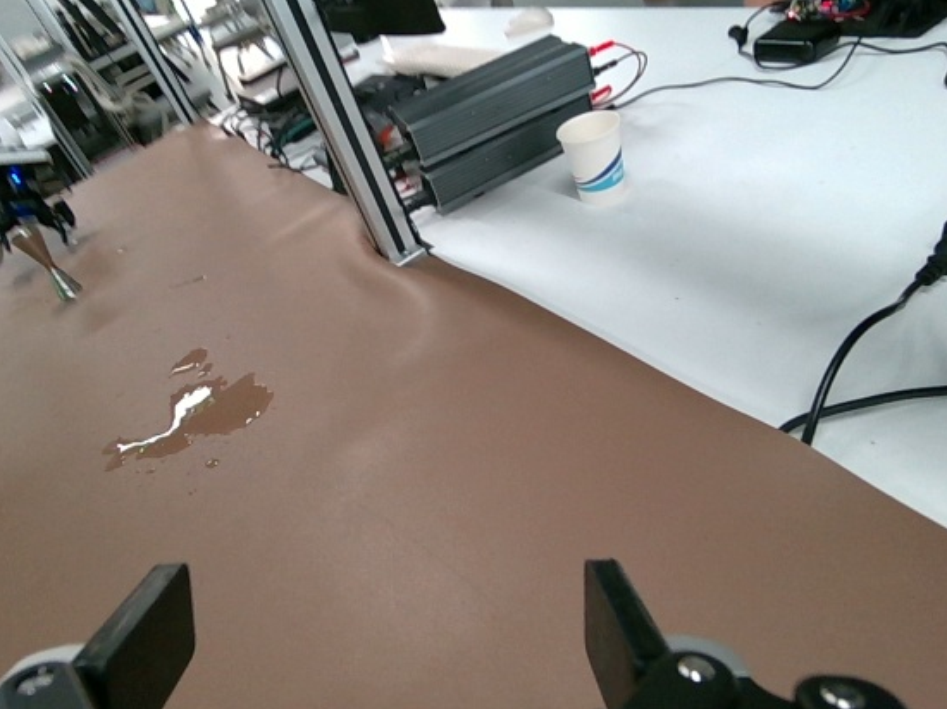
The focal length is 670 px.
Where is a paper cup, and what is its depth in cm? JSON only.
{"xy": [593, 157], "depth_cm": 71.2}
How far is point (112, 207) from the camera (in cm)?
137.6
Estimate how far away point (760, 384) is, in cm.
48.3
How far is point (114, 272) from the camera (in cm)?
108.0
